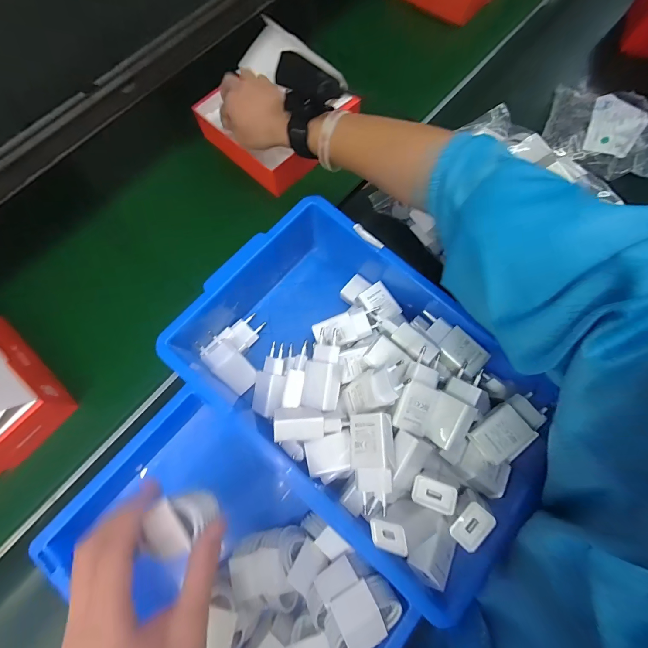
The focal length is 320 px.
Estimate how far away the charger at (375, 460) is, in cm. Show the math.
Opposite edges: (380, 412), (383, 507)
Actual size ≈ 8.7 cm
Size in the image = √((383 − 380)² + (507 − 412)²) = 95 px
Depth = focal length × actual size / size in the image = 320 × 8.7 / 95 = 29.3 cm
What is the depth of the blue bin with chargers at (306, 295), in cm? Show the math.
Opposite edges: (235, 253), (519, 527)
Actual size ≈ 43.2 cm
Size in the image = √((519 − 235)² + (527 − 253)²) = 395 px
Depth = focal length × actual size / size in the image = 320 × 43.2 / 395 = 35.0 cm
